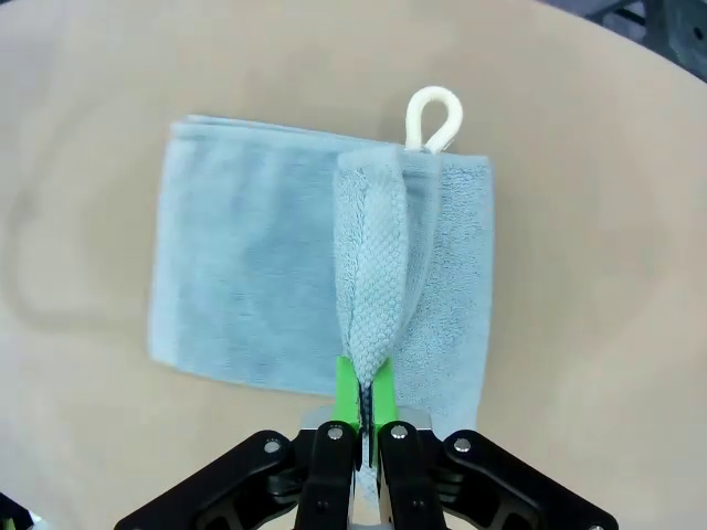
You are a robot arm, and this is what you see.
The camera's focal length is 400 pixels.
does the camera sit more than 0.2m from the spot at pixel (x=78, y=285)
Yes

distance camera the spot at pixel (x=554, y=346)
0.258m

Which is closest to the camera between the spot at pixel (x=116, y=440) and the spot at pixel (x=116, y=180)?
The spot at pixel (x=116, y=180)

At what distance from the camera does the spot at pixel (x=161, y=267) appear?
0.258m

